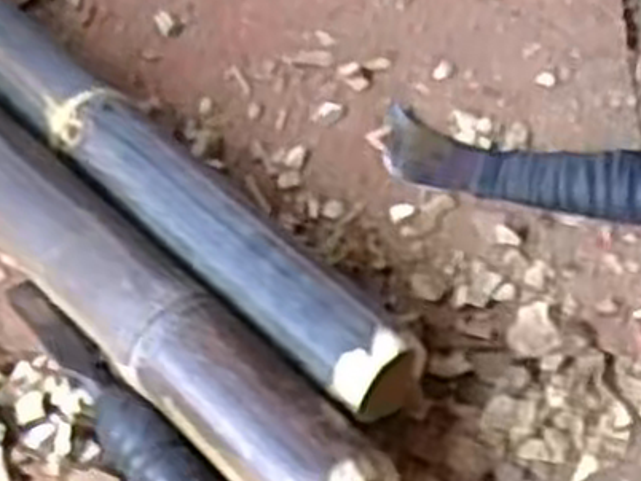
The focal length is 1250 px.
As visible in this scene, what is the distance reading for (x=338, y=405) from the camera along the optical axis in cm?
62.6

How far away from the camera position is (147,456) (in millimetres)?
640

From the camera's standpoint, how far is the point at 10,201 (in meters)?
0.722

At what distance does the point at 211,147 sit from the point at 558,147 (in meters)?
0.217

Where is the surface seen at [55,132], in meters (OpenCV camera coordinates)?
(-0.160, -0.065, 0.748)

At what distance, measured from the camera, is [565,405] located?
0.664 meters

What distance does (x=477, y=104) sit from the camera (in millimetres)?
787

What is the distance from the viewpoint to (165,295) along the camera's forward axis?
0.658 metres

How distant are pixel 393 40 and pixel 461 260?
0.185 m

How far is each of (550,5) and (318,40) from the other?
15.8cm

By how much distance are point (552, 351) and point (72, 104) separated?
0.318m

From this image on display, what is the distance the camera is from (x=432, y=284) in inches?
28.27

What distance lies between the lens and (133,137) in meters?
0.728

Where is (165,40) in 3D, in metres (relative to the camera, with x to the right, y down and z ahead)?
(-0.107, -0.138, 0.855)

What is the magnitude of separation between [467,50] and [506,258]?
0.556 ft

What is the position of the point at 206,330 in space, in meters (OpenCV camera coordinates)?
(-0.058, 0.046, 0.641)

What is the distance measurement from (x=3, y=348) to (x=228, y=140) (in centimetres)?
18.9

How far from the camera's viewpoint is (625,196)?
0.703 meters
